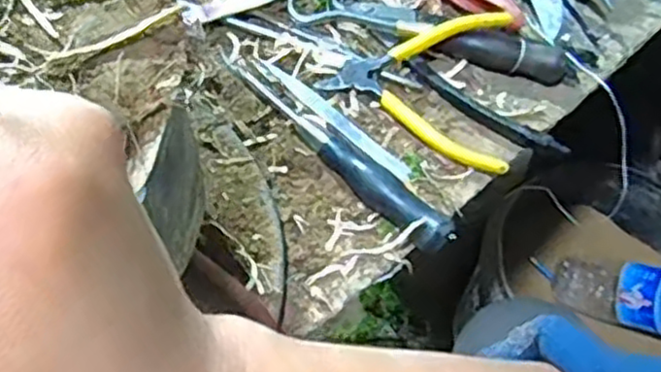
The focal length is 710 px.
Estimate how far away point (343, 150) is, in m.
0.397
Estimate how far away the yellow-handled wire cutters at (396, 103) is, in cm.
43.6
